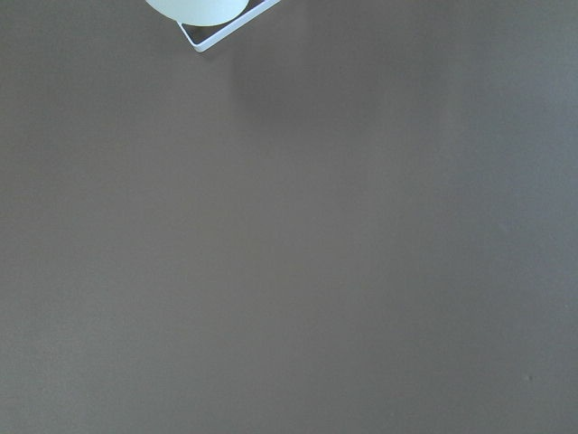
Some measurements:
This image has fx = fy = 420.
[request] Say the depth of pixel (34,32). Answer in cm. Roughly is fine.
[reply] 34 centimetres
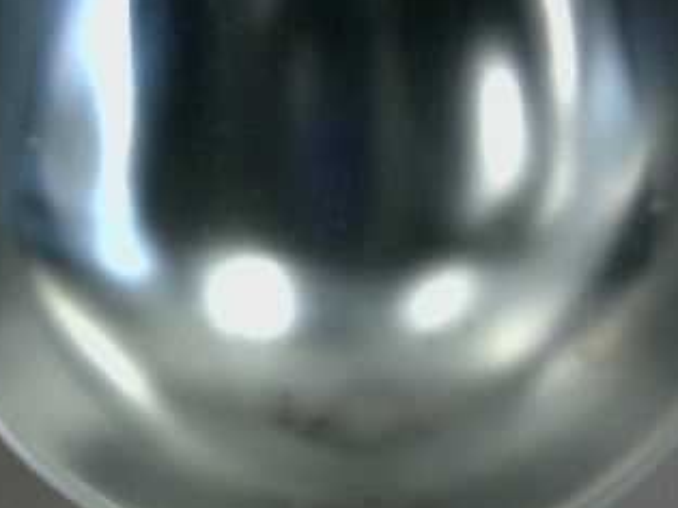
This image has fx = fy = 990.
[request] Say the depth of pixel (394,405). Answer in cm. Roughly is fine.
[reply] 15 centimetres
